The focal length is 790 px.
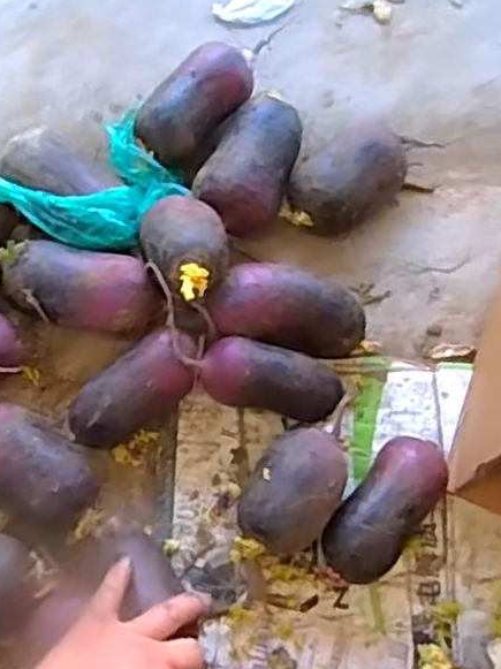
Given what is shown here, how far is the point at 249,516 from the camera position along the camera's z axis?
0.56m

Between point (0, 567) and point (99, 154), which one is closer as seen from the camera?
point (0, 567)

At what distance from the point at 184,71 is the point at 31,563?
410mm

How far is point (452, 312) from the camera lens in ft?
2.21

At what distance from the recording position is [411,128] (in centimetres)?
73.8

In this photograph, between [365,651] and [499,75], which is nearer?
[365,651]

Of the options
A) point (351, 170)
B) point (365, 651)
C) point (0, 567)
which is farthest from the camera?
point (351, 170)

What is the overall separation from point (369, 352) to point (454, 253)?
12.5cm

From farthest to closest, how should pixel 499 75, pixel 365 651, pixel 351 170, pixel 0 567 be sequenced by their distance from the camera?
pixel 499 75, pixel 351 170, pixel 365 651, pixel 0 567

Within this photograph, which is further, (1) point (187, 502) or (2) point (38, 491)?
(1) point (187, 502)

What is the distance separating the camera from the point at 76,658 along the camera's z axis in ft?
1.47

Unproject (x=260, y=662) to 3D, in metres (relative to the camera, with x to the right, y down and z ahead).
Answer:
(0.006, 0.229, 0.574)

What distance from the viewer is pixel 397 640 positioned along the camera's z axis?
59.2 centimetres

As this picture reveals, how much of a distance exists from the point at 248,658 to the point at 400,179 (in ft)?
1.29

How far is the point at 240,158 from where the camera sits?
63.5 centimetres

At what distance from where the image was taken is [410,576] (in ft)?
1.99

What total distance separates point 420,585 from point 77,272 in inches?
13.50

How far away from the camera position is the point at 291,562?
1.953 ft

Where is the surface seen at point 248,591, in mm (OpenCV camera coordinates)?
(-3, 184, 588)

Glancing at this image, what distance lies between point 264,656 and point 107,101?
18.89 inches

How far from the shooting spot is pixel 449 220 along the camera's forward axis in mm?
712

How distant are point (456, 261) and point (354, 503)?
235 millimetres

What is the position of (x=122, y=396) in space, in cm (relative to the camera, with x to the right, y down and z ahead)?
(-9.4, 4.5, 57.9)
